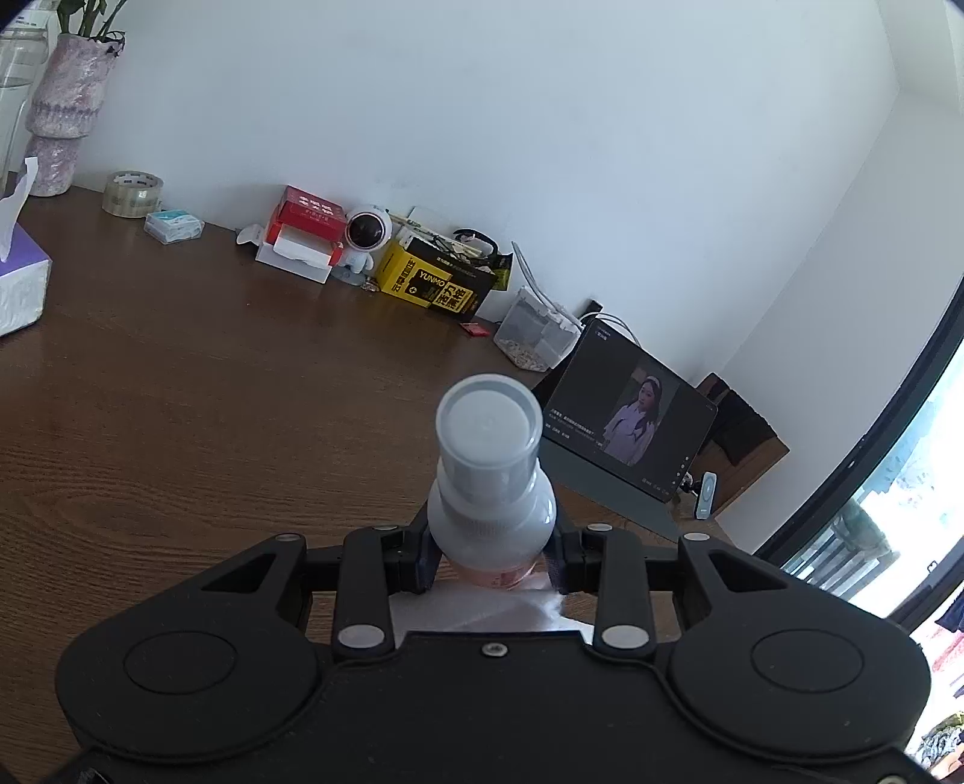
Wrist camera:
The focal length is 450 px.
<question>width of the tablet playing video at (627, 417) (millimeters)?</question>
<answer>190</answer>
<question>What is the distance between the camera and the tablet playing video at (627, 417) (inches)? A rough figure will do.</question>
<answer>27</answer>
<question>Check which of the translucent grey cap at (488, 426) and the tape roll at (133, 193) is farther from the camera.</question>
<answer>tape roll</answer>
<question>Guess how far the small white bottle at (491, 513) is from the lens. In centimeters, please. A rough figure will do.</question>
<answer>10</answer>
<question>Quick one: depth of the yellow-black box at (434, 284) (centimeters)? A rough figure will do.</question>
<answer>78</answer>
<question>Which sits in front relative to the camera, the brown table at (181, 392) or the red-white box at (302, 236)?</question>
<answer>brown table</answer>
